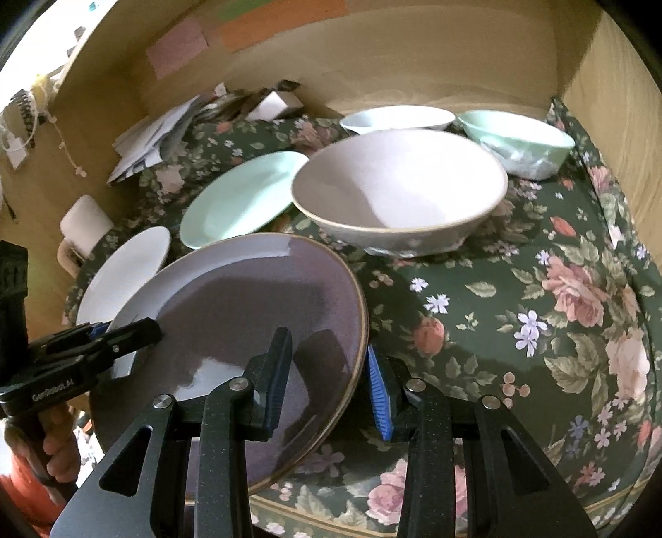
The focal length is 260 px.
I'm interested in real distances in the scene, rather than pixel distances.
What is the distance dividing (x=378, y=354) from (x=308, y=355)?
37mm

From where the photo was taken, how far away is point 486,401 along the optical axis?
63 millimetres

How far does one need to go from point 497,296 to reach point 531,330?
0.102 ft

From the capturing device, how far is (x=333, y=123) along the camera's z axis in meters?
0.324

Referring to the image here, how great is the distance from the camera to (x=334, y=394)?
0.100 m

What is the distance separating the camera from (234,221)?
0.284 metres

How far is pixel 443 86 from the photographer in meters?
0.272

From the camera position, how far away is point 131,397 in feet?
0.409

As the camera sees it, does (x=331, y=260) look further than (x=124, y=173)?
No

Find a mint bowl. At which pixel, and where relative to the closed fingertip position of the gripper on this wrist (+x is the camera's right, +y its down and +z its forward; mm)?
(517, 141), offset (172, -155, 26)

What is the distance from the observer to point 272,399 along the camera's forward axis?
7.4cm

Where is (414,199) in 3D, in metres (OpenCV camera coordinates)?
(0.079, -0.065, 0.207)

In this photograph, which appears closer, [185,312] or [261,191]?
[185,312]

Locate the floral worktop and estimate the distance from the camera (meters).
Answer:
(517, 332), 0.111 meters

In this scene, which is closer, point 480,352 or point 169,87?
point 480,352

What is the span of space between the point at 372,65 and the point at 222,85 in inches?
10.42

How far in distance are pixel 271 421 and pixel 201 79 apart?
530 mm

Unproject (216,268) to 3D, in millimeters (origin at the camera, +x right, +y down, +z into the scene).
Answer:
(-88, -4, 197)

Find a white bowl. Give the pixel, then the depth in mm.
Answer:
(397, 118), 307 mm

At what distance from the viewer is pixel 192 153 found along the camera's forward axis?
31.4 cm

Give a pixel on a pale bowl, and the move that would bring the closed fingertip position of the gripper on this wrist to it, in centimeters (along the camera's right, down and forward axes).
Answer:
(397, 186), offset (6.6, -11.7, 8.9)
